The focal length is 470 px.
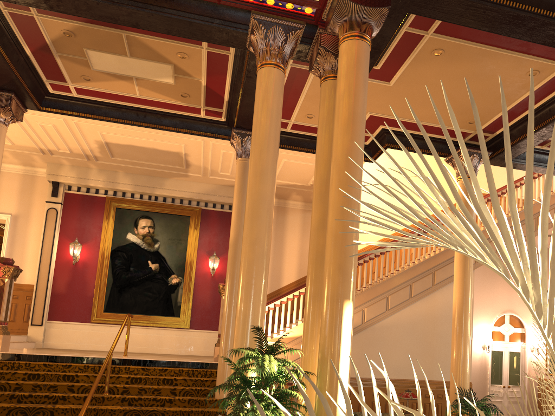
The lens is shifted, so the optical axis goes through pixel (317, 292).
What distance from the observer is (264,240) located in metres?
5.56

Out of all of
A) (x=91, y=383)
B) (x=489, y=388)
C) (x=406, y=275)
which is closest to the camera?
(x=91, y=383)

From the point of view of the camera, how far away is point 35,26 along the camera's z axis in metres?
6.63

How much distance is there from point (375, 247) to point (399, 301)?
4402 mm

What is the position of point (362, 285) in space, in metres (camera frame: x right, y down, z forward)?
(1.48, -0.21, 14.67)

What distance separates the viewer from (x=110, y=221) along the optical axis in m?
12.8

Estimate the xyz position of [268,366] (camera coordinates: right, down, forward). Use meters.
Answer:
(-0.43, 0.71, 4.48)

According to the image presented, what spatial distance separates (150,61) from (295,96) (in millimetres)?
2351

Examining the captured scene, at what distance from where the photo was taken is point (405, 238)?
0.50m

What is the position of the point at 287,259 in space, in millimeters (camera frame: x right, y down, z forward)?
(-829, -986, 14184)

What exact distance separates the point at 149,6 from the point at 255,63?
1524 millimetres

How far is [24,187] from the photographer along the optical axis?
12.6 m

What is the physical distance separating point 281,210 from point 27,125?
6741 mm

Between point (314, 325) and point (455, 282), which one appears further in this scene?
point (455, 282)

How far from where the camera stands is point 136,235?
12959mm

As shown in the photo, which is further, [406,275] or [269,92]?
[406,275]

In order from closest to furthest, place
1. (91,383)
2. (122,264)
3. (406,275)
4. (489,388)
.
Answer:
(91,383)
(406,275)
(122,264)
(489,388)

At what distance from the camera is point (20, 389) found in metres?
7.81

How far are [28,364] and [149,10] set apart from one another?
619cm

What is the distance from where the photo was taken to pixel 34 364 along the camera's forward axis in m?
8.41

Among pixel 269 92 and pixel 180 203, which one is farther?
pixel 180 203

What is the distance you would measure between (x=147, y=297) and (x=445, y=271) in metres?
7.87

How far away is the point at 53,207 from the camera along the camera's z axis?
12.4m
